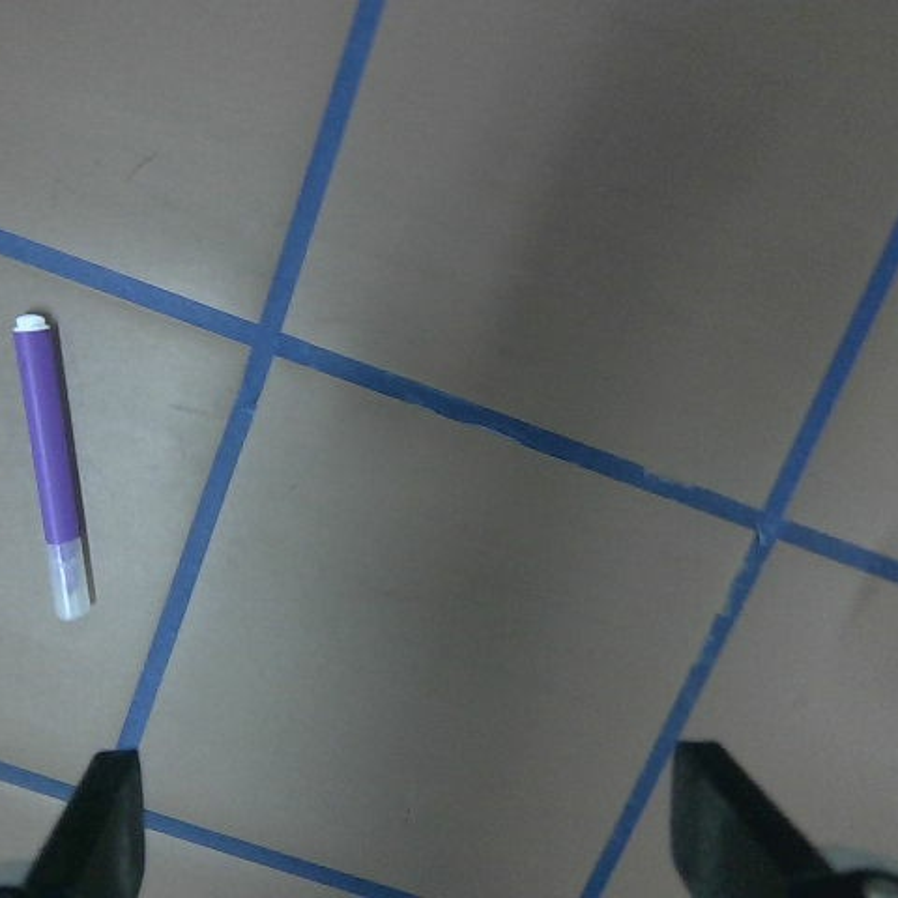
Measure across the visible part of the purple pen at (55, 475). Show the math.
True span ≈ 13.7 cm
Edges: (31, 315), (78, 619)
Apparent span = sqrt((78 - 31)^2 + (619 - 315)^2) = 308 px
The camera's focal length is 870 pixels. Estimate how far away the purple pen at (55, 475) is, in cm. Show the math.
Distance from the camera = focal length * true span / apparent span = 870 * 13.7 / 308 = 38.7 cm
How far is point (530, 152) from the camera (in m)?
0.356
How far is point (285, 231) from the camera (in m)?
0.363
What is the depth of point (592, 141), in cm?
35.6
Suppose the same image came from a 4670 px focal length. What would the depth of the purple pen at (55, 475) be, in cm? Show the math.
Distance from the camera = focal length * true span / apparent span = 4670 * 13.7 / 308 = 207.7 cm
